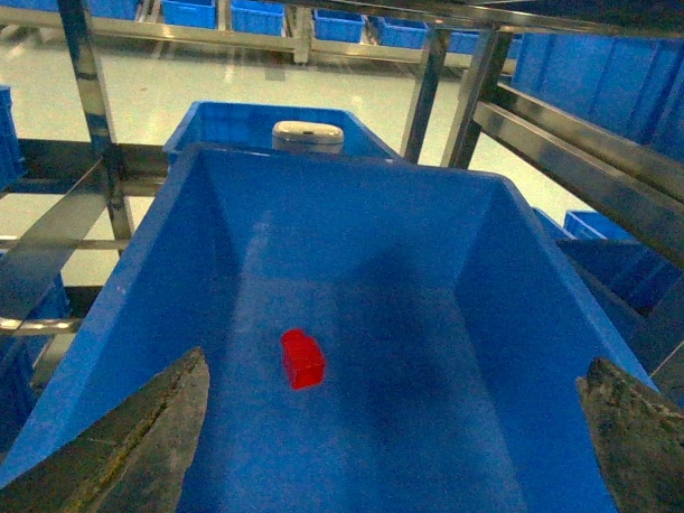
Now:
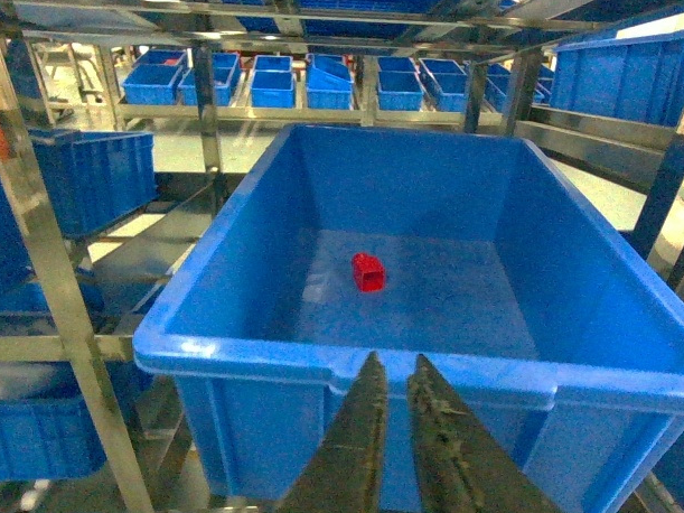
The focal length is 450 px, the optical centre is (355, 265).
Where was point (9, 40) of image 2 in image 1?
out of view
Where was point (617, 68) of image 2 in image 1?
[601, 51]
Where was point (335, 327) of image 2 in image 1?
[258, 461]
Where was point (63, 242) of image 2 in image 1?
out of view
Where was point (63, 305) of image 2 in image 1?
out of view
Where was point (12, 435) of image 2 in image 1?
out of view
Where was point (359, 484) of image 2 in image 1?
on the gripper
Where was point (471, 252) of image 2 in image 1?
[429, 307]
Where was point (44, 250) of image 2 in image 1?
out of view
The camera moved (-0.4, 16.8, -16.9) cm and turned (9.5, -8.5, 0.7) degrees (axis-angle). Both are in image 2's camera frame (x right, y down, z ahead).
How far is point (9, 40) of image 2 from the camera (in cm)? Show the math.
Match in image 1: out of view, so can't triangulate
Estimated depth ≈ 35.9 cm
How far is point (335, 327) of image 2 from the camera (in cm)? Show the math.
Match in image 1: (258, 461)
Lens distortion: small
Without the rotation = (258, 461) rotated by (-9.5, 8.5, -0.7) degrees = (324, 553)
Shift in y = 553 - 327 = 226 px
Pixels from centre = 553 - 265 = 288 px
Depth = (focal length · move down - pixels from centre · move ahead) / shift = (450 · 16.8 - 288 · (-16.9)) / 226 = (7560 - (-4867.2)) / 226 = 12427.2 / 226 = 55.0 cm
